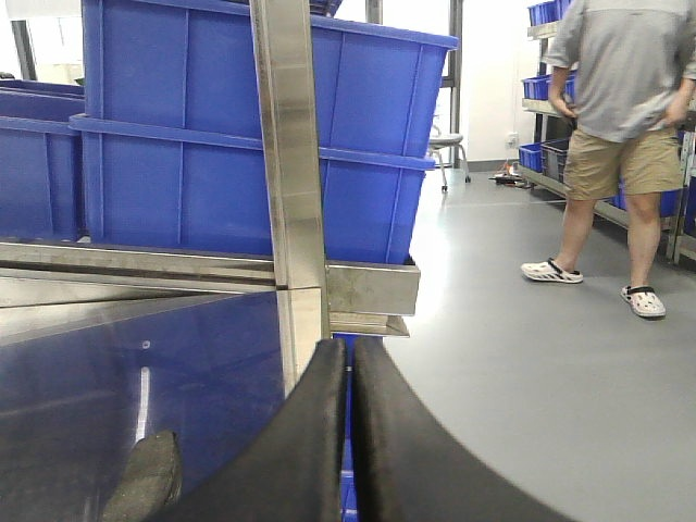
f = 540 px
- What distance is the point at (591, 475) from the camera at (centimeters)? No need to be exact. Number only.
= 158
- Figure out whether the point at (136, 472) or the point at (120, 289) is nearer the camera.
= point at (136, 472)
- Say which is more distant from the camera: the point at (56, 325) or the point at (389, 243).
= point at (389, 243)
- Work out how far the point at (258, 132) is from the camera's viewpoint. Use centimeters. No need to be exact. Number only.
= 70
- Looking at this photo, what's the depth of the point at (281, 176) (centimeters)? No need to be exact. Number only.
= 63
